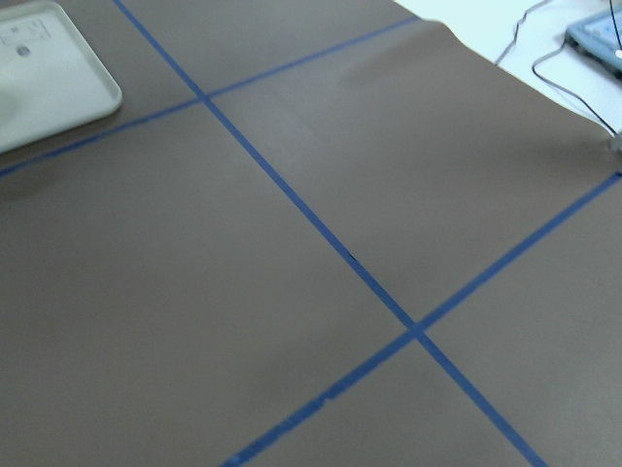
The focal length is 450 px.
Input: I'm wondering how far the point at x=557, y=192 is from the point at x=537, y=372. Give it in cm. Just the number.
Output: 22.9
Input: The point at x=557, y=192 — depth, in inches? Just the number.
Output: 20.4
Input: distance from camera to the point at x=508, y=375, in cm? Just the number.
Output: 38.3
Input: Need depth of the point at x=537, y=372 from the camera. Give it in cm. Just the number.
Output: 38.6
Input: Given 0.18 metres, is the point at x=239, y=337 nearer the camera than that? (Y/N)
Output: N.
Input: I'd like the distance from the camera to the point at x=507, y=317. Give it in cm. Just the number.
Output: 41.7
